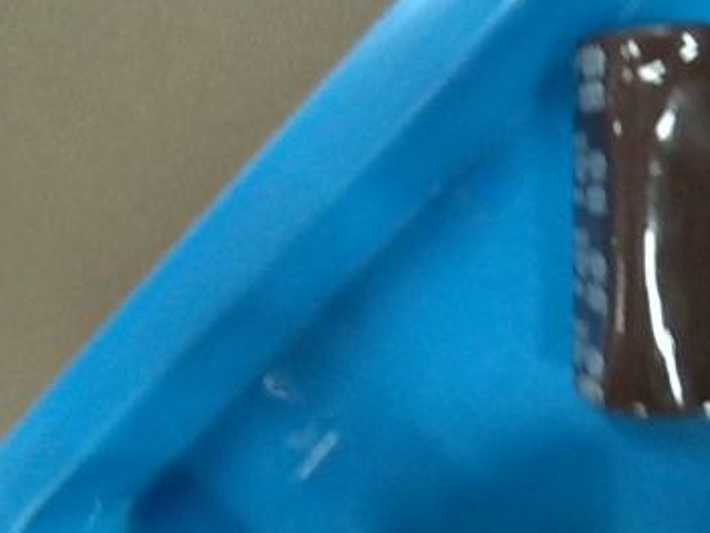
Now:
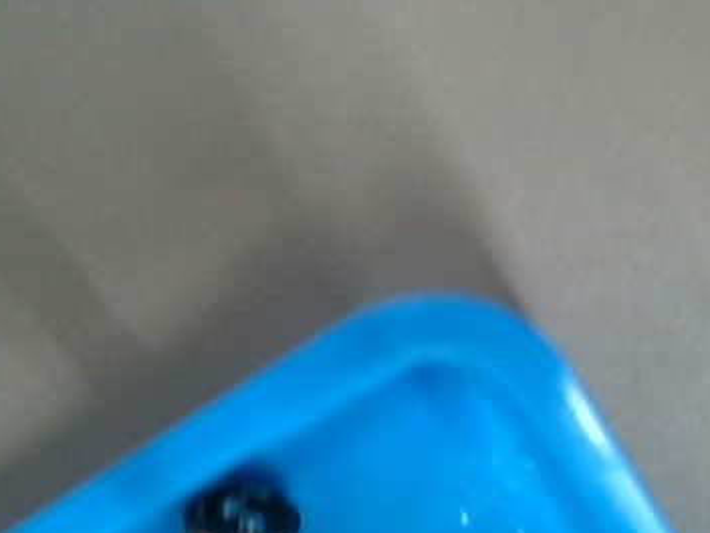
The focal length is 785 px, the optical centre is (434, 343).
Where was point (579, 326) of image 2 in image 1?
out of view
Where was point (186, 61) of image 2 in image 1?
out of view
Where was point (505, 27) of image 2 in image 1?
out of view
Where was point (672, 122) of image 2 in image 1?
out of view
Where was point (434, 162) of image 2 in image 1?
out of view
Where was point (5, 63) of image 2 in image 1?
out of view
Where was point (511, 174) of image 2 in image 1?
out of view
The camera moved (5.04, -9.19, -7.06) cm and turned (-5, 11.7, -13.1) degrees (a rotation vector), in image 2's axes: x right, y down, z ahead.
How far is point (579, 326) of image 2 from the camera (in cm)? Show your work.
Match in image 1: out of view, so can't triangulate
Estimated depth ≈ 20.3 cm
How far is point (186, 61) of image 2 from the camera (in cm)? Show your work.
Match in image 1: out of view, so can't triangulate
Estimated depth ≈ 18.1 cm
